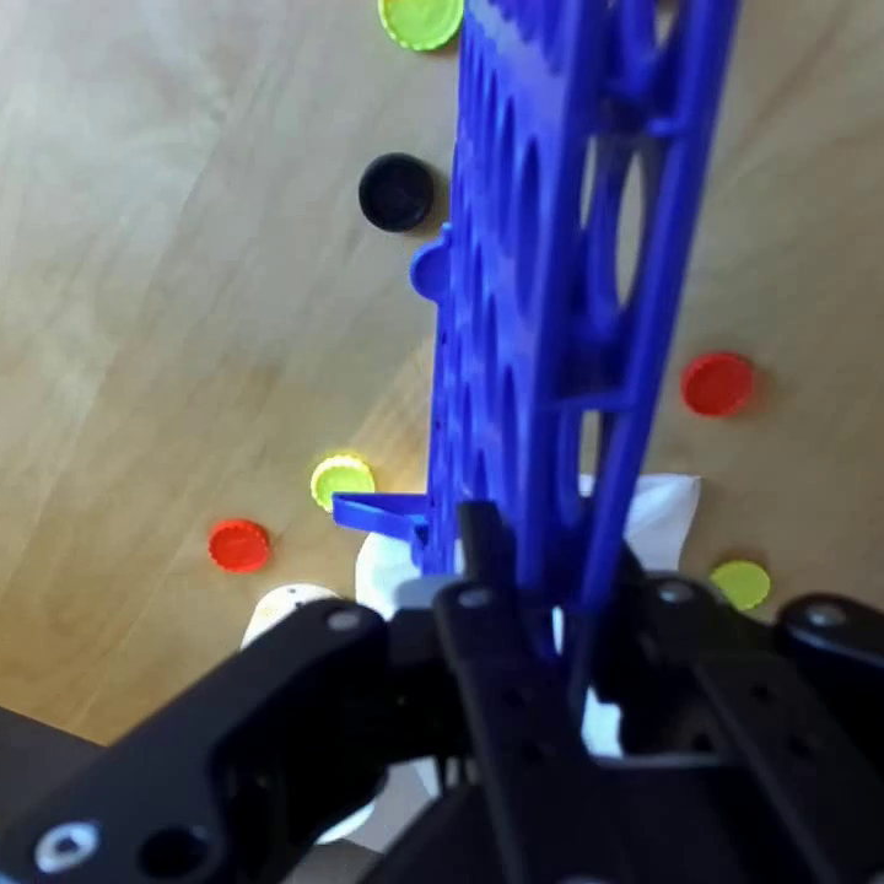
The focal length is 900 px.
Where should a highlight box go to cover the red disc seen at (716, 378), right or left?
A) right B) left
A) right
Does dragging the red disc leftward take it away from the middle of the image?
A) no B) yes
A) no
